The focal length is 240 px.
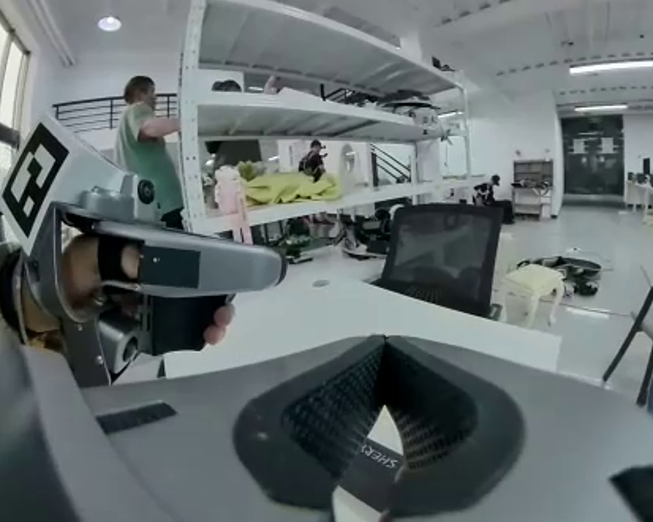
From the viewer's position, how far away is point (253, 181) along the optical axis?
1.102m

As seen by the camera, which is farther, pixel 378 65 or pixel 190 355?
pixel 378 65

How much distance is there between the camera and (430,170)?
2067 millimetres

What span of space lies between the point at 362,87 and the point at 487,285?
1.800 meters

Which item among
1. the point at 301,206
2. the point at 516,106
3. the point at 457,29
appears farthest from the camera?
the point at 516,106

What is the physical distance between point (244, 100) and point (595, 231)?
4.827 metres

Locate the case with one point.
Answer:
(375,451)

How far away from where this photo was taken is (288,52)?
1.043 metres

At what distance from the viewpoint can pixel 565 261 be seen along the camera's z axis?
167.4 centimetres

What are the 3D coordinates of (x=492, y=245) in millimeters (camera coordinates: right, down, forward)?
(557, -35, 682)

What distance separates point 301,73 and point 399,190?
1.058 metres

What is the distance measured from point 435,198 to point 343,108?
156.6cm

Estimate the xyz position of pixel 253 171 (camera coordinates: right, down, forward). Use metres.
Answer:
(-0.414, -0.475, 1.265)

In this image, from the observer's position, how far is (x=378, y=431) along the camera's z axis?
0.325 metres

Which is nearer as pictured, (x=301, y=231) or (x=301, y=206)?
(x=301, y=206)

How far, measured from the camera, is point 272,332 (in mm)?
628

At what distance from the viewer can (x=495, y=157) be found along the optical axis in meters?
3.912

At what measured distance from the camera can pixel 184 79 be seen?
0.615 meters
